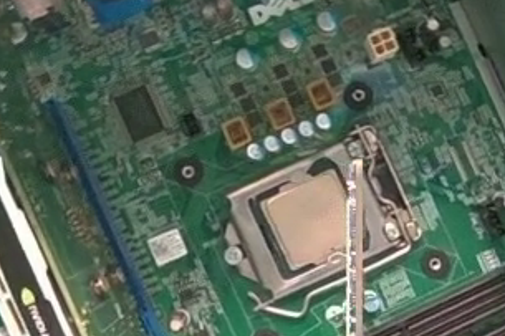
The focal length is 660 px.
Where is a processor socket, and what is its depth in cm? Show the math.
Pixel: (288, 216)
Opposite edges: (241, 253), (398, 183)
Span in pixels = √((398 − 241)² + (253 − 183)²) = 172 px
Physical span ≈ 6.8 cm
Distance = focal length × physical span ÷ span in pixels = 660 × 6.8 ÷ 172 = 26.1 cm
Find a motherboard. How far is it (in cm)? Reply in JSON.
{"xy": [105, 199], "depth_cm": 25.8}
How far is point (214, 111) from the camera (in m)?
0.263
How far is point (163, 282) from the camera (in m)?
0.260
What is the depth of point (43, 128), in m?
0.233
